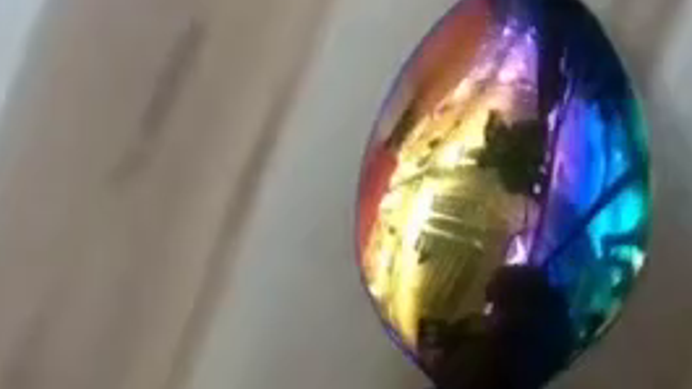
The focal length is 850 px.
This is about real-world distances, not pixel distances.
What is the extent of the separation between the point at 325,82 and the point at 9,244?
0.161 feet

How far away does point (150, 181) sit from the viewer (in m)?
0.111

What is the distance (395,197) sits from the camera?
0.298 feet

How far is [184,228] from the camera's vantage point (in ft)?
0.358

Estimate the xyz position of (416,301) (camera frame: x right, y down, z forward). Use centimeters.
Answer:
(0.8, 1.1, 8.9)

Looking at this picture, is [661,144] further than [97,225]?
No

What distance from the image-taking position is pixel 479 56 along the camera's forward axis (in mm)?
90

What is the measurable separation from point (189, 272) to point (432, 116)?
3.9cm

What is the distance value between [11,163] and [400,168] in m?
0.058

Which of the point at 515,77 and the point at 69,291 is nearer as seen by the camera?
the point at 515,77

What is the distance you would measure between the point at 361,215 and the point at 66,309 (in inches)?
1.77

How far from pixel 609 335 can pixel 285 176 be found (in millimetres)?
43

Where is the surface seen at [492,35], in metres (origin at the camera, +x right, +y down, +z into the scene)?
(0.016, -0.017, 0.090)

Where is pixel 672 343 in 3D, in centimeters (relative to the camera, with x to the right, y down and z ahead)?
(3.6, 1.6, 8.9)

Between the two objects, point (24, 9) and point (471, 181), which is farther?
point (24, 9)

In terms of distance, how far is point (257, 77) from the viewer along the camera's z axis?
4.25 inches

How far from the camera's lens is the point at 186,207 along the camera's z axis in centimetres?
10.9

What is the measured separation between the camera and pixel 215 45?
0.362 feet

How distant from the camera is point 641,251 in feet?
0.284

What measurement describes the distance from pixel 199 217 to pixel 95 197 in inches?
0.61

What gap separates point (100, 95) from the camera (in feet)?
0.377
